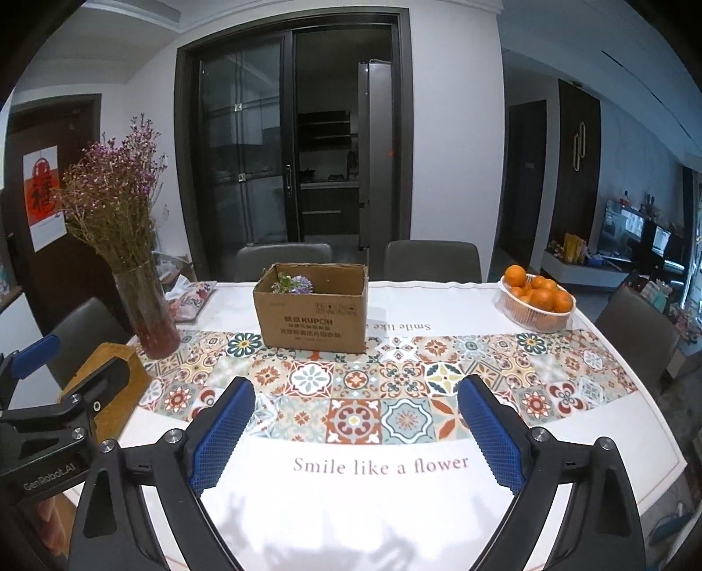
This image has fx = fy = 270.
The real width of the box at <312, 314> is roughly 23.8 cm.
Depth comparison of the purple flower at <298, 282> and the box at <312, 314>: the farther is the purple flower.
